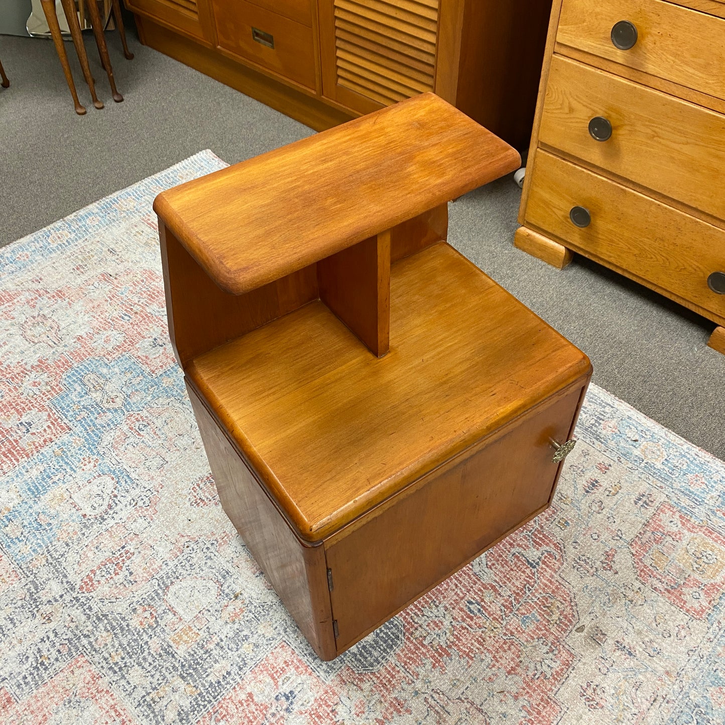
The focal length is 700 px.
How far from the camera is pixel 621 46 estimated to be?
1.43m

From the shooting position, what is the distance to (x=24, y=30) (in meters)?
2.92

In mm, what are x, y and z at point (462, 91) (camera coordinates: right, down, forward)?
(267, -726, 1870)

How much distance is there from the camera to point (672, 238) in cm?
160

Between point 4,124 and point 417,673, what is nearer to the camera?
point 417,673

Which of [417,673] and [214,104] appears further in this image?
[214,104]

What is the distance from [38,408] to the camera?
1.59m

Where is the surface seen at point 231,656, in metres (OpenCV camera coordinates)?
(-0.23, 0.51, 1.21)

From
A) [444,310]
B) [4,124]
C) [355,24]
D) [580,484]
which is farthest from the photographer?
[4,124]

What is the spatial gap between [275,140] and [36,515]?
1512mm

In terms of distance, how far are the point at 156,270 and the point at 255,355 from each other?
3.19ft

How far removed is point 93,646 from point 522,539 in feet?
2.65

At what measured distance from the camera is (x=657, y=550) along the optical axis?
1334mm

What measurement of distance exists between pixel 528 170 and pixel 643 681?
1.21 meters

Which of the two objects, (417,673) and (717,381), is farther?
(717,381)

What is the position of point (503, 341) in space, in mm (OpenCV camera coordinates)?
(214, -31, 1062)

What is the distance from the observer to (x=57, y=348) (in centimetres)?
172

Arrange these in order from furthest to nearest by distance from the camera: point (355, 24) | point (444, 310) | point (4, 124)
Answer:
1. point (4, 124)
2. point (355, 24)
3. point (444, 310)

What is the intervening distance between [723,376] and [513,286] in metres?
0.56

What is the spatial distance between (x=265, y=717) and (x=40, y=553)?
1.81 feet

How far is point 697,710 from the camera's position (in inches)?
44.8

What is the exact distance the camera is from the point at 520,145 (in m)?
2.26

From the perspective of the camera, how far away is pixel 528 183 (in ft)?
6.03
